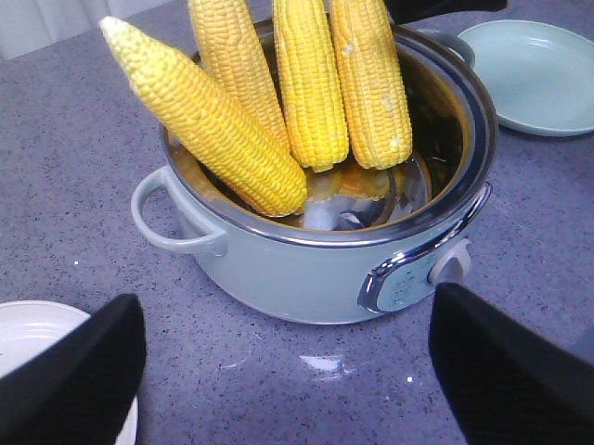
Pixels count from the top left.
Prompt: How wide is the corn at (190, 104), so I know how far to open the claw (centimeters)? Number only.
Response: 4.3

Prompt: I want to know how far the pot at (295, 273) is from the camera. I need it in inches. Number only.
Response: 11.3

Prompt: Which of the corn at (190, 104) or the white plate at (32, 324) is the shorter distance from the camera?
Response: corn

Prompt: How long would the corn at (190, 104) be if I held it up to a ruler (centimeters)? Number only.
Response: 18.0

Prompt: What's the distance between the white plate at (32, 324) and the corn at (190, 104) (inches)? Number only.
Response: 8.7

